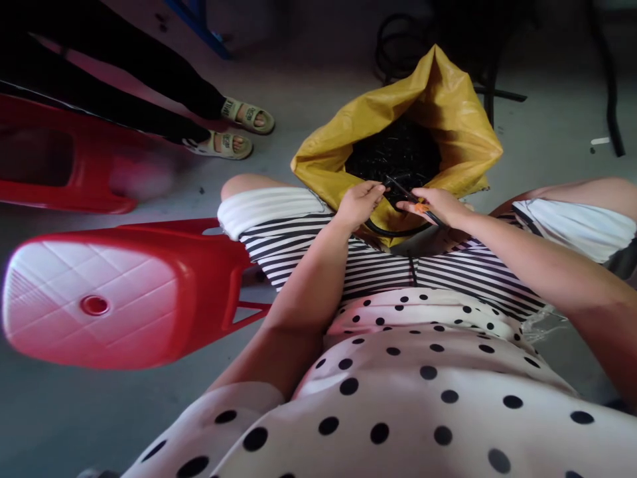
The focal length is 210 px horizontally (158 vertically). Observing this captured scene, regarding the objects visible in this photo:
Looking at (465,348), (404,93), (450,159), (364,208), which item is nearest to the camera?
(465,348)

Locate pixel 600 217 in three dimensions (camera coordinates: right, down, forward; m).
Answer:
(0.370, -0.038, 0.173)

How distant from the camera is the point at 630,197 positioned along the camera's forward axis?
6.47 inches

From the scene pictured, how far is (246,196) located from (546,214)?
47.4 centimetres

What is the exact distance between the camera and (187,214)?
1033 millimetres

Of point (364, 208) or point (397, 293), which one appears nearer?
point (397, 293)

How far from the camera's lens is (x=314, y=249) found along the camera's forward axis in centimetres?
35.0

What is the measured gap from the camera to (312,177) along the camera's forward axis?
47.1 cm

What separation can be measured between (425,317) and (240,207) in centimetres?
36.0

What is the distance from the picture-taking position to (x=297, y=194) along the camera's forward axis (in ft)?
1.333

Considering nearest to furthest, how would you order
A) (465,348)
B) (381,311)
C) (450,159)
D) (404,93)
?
(465,348) → (381,311) → (404,93) → (450,159)

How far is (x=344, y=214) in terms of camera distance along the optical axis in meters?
0.351

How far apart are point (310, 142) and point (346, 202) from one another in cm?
21.0

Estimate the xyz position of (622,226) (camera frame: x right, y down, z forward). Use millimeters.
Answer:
(403, -22, 164)

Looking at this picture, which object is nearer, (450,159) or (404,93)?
(404,93)

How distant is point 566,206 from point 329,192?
426 millimetres

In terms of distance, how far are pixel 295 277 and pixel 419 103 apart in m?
0.663

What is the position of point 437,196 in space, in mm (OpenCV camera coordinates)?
(187, -92, 300)

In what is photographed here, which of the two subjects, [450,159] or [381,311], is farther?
[450,159]

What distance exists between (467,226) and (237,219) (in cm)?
37.7

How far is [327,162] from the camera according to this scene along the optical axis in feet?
1.712

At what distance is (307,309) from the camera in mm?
315

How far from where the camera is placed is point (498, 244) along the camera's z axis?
0.234 metres
